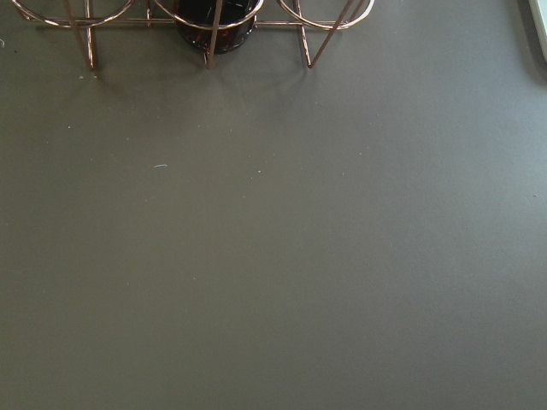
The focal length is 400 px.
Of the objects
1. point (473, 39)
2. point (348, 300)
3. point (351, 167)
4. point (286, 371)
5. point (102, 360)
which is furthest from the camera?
point (473, 39)

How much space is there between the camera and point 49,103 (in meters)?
0.296

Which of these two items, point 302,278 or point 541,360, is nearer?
point 302,278

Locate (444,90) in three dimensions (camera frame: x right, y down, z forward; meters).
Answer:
(0.165, -0.113, 0.385)

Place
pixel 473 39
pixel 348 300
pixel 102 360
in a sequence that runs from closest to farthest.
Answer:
1. pixel 102 360
2. pixel 348 300
3. pixel 473 39

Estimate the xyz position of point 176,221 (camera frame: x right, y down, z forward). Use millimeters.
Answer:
(-74, 11, 301)

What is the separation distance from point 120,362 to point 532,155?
0.415 meters

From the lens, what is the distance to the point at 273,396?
0.294 m

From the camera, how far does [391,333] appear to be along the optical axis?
0.325 meters

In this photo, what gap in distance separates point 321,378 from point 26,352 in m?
0.208

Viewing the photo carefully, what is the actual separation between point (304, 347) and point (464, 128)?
0.255m

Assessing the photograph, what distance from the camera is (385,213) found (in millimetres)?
345

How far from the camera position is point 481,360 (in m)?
0.339

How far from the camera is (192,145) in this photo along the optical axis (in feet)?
1.036

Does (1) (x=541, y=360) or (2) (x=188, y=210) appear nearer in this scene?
(2) (x=188, y=210)

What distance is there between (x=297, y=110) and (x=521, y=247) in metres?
0.246

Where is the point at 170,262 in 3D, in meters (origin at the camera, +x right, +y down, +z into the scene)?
(-0.077, 0.041, 0.295)

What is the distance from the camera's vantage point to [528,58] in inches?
16.50

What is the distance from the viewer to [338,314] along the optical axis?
1.042 ft

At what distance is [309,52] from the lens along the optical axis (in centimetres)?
35.7

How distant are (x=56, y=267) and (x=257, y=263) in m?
0.142

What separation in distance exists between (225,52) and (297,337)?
238mm

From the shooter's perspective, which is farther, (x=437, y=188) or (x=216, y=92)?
(x=437, y=188)
